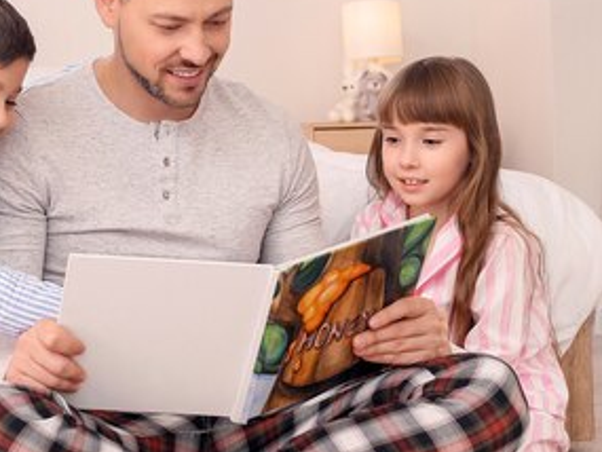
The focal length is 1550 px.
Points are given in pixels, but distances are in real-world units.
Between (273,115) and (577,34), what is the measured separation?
8.29ft

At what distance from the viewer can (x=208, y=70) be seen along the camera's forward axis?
6.07 feet

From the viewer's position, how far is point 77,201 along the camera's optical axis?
6.25 feet

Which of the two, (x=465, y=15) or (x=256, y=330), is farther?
(x=465, y=15)

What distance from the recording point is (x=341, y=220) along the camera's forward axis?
2.54m

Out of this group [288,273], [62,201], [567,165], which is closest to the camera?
[288,273]

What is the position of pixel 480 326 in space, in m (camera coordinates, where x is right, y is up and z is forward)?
(0.25, -0.14, 2.16)

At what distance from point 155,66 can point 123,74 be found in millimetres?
115

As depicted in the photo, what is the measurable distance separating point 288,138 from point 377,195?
0.45m

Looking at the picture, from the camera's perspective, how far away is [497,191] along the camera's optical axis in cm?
222

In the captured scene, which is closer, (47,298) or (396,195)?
(47,298)

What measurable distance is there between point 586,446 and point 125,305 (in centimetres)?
130

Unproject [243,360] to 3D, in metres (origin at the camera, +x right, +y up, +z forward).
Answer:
(-0.06, -0.15, 1.69)

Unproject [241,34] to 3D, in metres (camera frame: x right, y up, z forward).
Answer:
(-0.18, 0.58, 4.66)

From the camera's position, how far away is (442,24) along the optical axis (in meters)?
4.87

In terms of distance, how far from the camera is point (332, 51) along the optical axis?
15.6 feet

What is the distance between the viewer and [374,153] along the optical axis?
2.34 metres

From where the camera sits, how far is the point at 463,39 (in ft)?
16.1

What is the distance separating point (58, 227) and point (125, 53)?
0.23 metres

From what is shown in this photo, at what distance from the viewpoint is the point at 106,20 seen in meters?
1.90

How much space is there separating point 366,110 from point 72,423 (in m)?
2.85

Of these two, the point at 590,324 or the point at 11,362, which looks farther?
the point at 590,324

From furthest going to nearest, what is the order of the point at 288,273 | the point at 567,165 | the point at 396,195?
the point at 567,165, the point at 396,195, the point at 288,273
